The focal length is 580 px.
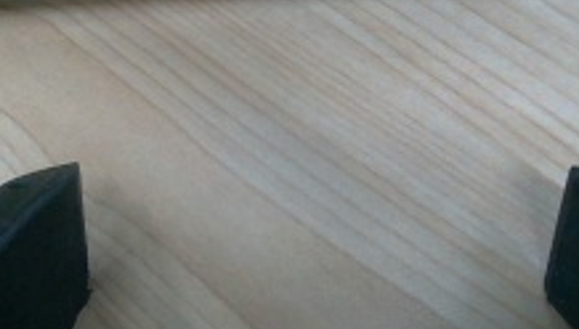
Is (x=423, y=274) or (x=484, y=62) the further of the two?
(x=484, y=62)

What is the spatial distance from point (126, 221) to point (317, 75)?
0.049m

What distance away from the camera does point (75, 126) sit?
0.114 metres

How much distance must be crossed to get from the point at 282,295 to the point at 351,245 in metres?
0.016

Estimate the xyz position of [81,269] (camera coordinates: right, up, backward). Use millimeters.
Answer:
(-34, -17, -92)

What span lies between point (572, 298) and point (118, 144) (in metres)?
0.084

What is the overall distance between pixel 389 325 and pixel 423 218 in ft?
0.069

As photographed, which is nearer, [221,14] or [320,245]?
[320,245]

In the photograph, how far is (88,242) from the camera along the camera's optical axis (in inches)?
4.06

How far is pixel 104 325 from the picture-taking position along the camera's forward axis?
0.316 feet

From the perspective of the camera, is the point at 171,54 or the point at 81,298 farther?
the point at 171,54

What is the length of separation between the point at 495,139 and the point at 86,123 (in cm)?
8.2

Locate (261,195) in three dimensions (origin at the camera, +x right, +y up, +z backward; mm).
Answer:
(-5, -6, -109)

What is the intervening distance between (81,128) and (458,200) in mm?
75

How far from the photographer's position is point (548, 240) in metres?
0.107

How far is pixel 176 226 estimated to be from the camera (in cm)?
10.5

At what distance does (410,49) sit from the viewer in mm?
126

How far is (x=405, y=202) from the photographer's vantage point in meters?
0.109

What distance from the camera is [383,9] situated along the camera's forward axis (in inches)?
5.18

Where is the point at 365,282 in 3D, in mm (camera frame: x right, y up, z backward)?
(13, -21, -102)

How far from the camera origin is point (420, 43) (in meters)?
0.127
